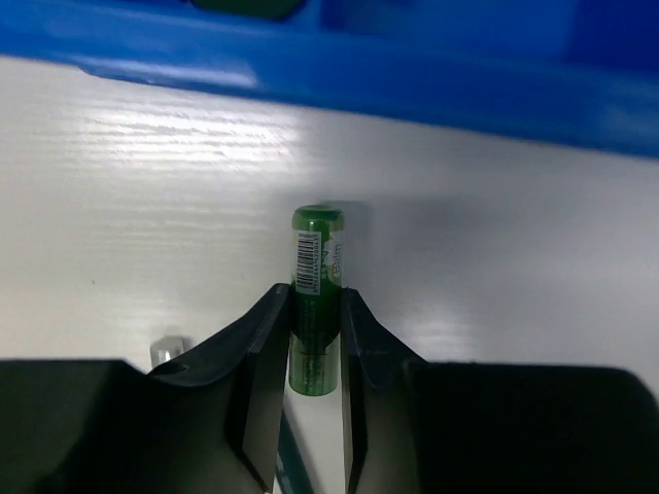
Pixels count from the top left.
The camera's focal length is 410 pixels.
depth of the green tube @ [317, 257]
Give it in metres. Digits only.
0.134
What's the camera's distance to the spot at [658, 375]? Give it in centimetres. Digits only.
17.2
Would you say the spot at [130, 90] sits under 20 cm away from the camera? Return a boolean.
true
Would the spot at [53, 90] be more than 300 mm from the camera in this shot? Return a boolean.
false
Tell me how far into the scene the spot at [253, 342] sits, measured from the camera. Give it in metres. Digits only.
0.093
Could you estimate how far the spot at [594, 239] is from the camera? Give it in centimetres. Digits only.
15.7
